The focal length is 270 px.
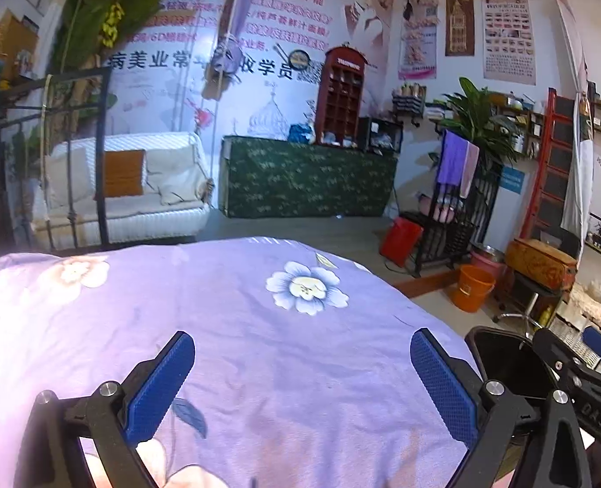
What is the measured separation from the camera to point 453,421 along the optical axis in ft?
0.20

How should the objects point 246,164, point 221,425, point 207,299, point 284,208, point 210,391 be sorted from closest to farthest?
point 221,425, point 210,391, point 207,299, point 246,164, point 284,208

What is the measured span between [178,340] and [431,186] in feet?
9.66

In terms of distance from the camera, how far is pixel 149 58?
1780 millimetres

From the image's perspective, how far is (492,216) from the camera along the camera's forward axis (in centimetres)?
201.3

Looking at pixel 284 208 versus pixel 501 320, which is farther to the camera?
pixel 284 208

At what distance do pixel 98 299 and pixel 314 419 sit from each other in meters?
0.36

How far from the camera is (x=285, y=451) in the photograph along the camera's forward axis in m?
0.18

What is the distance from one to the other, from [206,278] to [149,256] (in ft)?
0.44

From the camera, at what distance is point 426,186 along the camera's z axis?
8.649 ft

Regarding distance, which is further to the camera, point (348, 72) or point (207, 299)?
point (348, 72)

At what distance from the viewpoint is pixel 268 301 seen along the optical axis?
42.3 cm

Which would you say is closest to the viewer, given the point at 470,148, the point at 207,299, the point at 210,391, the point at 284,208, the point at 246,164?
the point at 210,391

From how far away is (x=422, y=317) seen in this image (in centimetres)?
40.2

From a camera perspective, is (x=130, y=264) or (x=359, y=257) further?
(x=359, y=257)

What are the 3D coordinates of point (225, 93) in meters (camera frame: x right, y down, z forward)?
(-0.738, -1.490, 2.286)

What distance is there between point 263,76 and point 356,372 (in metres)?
2.84

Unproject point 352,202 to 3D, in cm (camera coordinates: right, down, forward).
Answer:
(55.9, -45.6, 286.4)

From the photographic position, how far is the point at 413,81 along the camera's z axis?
2578 millimetres

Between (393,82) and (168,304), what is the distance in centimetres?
354.9

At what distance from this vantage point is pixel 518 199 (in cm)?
175.1

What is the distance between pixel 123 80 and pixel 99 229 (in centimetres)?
203.6

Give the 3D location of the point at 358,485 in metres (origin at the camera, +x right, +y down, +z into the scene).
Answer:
(0.047, 0.197, 0.150)
